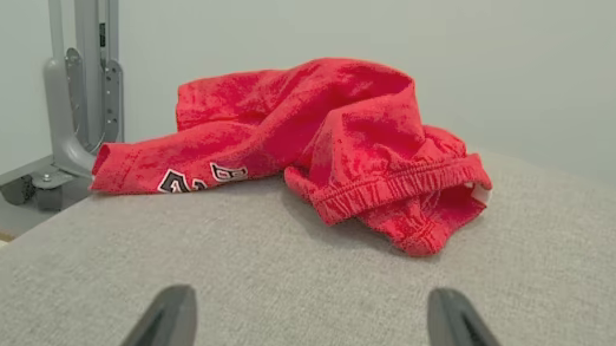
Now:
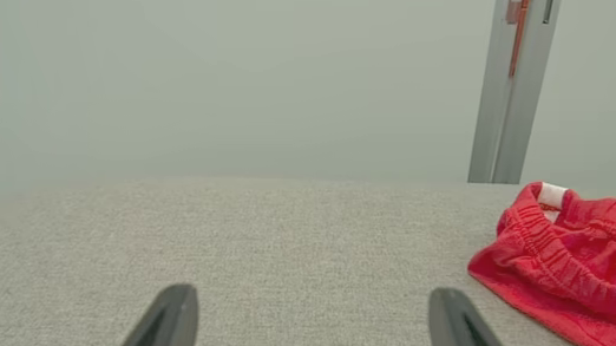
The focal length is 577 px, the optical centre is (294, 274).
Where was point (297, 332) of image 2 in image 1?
[534, 273]
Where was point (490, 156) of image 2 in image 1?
out of view
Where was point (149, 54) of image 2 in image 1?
[416, 22]
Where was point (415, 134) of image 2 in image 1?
out of view
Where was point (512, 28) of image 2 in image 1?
out of view
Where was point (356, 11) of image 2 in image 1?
out of view
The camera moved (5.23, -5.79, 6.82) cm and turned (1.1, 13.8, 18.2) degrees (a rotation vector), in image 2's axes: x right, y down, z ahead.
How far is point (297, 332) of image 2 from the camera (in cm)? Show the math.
Same point in image 1: (534, 273)
Lens distortion: small
With the camera's turn undone = (534, 273) rotated by (-1.1, -13.8, -18.2) degrees = (376, 235)
Disparity in y = 235 − 332 = -97 px
Pixels from centre = 235 − 274 = -39 px
Depth = (focal length × move down − pixels from centre × move ahead) / disparity = (577 × (-5.79) − (-39) × 6.82) / (-97) = (-3340.83 − (-265.98)) / (-97) = -3074.85 / (-97) = 31.7 cm
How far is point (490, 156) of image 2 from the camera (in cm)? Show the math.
Same point in image 1: out of view, so can't triangulate
Depth ≈ 81.5 cm
